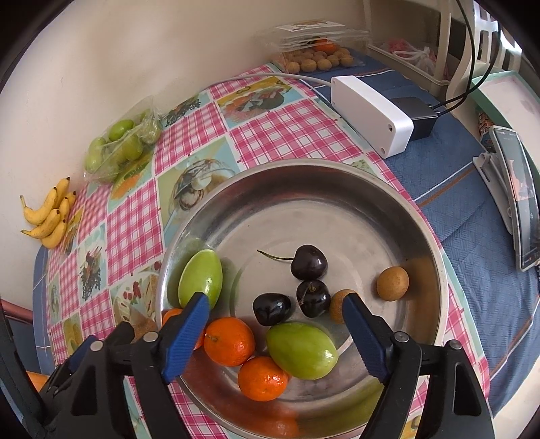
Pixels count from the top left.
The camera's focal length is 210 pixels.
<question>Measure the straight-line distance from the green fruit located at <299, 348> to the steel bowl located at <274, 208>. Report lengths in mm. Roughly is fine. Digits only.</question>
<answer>124</answer>
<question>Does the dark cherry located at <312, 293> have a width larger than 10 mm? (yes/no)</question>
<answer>Yes</answer>
